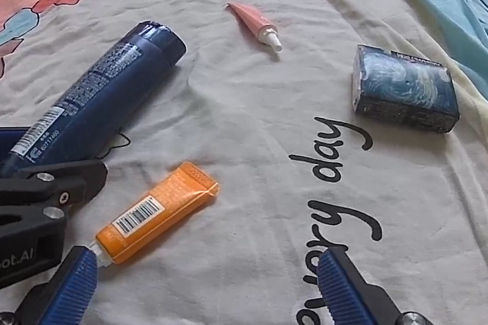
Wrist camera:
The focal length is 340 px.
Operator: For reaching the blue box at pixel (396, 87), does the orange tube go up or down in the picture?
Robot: Up
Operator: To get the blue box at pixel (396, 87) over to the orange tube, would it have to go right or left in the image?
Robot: Left
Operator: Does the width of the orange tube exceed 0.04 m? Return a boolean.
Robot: False
